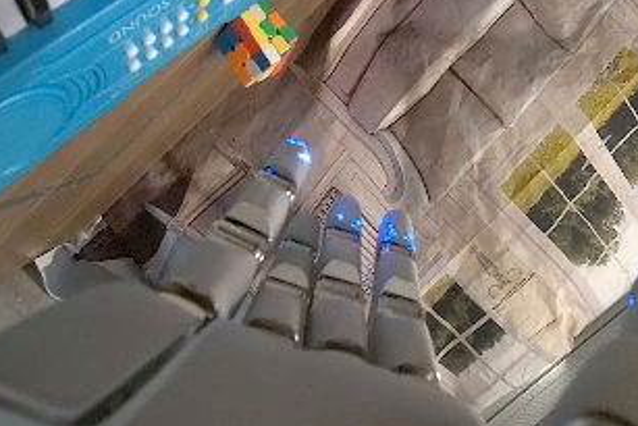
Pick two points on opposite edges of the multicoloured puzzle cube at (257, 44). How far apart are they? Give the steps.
Physical size ≈ 7.4 cm
Endpoints: (228, 64), (285, 25)
Apparent size = √((285 - 228)² + (64 - 25)²) = 69 px
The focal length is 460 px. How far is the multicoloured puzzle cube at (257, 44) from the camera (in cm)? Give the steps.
Distance = focal length · physical size / apparent size = 460 · 7.4 / 69 = 49.3 cm
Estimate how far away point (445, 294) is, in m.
0.973
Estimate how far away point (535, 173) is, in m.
0.869
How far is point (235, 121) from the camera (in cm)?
81.6
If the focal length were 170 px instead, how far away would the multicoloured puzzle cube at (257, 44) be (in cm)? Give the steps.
Distance = focal length · physical size / apparent size = 170 · 7.4 / 69 = 18.2 cm
